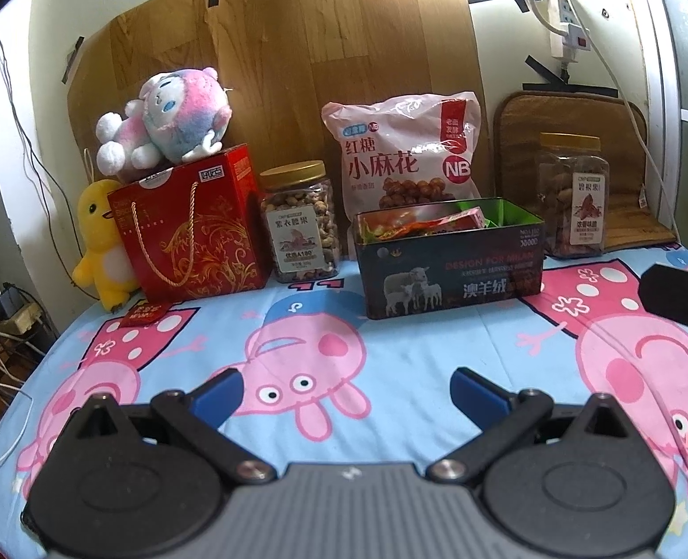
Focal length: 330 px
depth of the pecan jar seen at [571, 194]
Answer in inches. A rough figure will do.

13 inches

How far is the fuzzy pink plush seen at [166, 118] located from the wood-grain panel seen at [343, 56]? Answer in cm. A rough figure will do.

27 centimeters

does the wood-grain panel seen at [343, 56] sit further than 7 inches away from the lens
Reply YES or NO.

YES

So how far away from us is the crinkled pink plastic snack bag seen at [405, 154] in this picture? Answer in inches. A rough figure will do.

16 inches

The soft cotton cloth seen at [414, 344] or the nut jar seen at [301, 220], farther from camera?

The nut jar

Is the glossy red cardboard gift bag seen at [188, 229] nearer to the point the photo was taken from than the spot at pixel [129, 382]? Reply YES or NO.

NO

